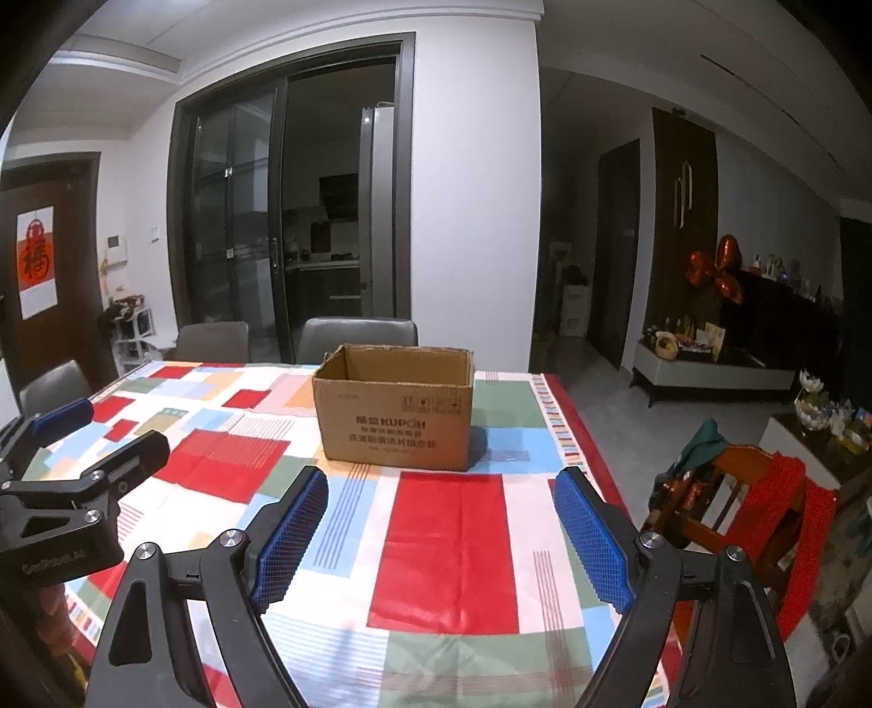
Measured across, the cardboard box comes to 23.0 cm.
